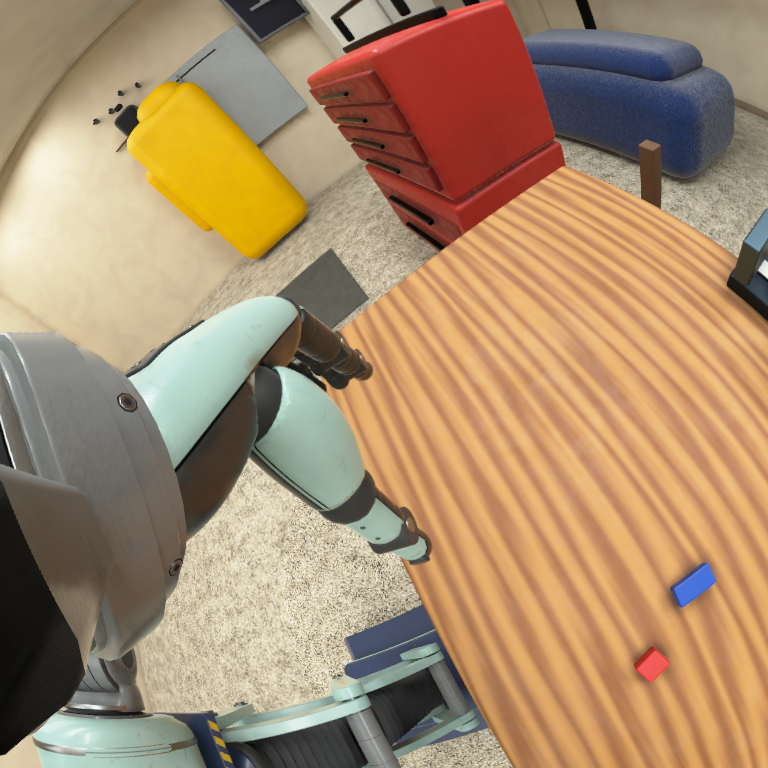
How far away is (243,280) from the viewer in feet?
10.654

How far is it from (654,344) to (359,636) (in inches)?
50.03

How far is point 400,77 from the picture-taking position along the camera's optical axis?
70.3 cm

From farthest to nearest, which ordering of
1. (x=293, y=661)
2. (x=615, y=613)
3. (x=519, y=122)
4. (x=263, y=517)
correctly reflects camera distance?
(x=263, y=517), (x=293, y=661), (x=519, y=122), (x=615, y=613)

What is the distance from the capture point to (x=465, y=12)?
1.890 ft

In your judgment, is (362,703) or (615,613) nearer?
(615,613)

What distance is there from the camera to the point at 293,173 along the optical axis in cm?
308.8

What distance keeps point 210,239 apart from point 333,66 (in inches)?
114.34

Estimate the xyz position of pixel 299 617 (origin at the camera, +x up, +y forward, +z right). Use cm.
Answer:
(-108.9, 131.4, -39.4)

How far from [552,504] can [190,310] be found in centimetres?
428.5

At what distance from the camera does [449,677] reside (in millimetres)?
601

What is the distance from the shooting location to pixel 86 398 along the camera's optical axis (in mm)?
36

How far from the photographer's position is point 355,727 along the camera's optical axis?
0.342 metres

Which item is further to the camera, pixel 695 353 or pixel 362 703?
pixel 362 703

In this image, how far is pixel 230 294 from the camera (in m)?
3.265

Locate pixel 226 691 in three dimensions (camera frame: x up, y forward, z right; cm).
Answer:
(-176.0, 125.6, -90.1)

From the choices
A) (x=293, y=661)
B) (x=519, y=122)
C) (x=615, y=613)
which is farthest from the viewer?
(x=293, y=661)

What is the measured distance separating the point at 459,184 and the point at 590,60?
154.9cm

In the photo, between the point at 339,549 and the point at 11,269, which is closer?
the point at 339,549

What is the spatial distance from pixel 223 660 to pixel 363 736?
172.0 cm

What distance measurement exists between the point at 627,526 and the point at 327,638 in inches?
55.83

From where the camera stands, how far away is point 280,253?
10.063ft

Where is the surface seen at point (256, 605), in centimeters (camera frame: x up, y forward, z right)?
(-115.7, 145.1, -66.6)
